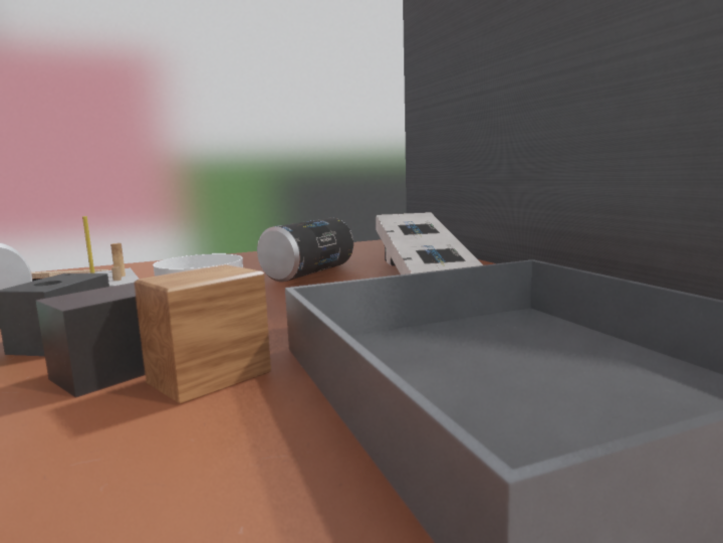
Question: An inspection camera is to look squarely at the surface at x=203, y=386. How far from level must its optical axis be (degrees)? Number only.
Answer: 0

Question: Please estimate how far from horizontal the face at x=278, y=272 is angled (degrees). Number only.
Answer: 90

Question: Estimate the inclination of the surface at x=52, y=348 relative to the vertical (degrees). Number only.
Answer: 0

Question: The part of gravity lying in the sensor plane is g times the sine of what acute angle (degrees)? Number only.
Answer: 79

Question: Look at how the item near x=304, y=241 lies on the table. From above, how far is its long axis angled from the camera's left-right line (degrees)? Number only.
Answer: 58

